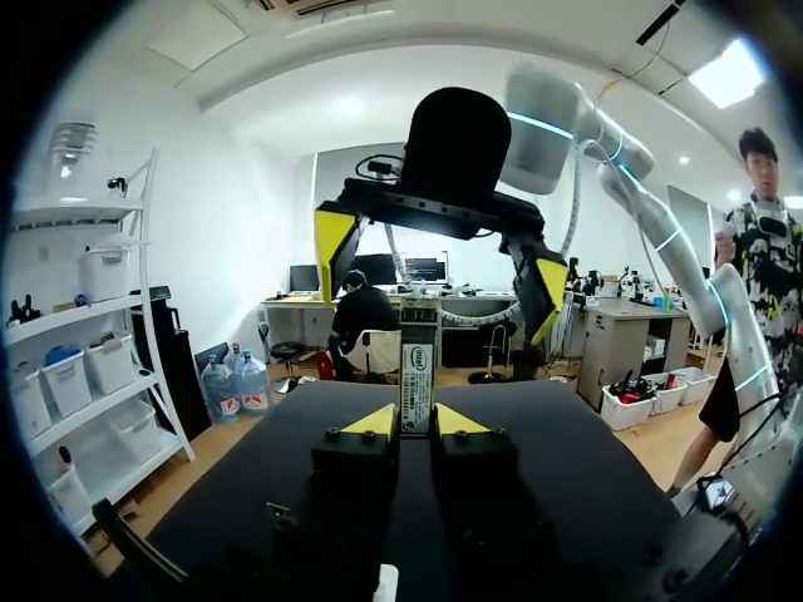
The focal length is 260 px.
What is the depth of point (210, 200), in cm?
168.2
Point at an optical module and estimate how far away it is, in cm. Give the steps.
Location: (417, 364)
Edge pixels: (400, 366), (434, 367)
Apparent span = √((434 − 400)² + (367 − 366)²) = 34 px
Real span ≈ 1.5 cm
Depth = focal length × real span / apparent span = 260 × 1.5 / 34 = 11.5 cm
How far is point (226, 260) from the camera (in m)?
2.00
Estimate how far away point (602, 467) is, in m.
0.27
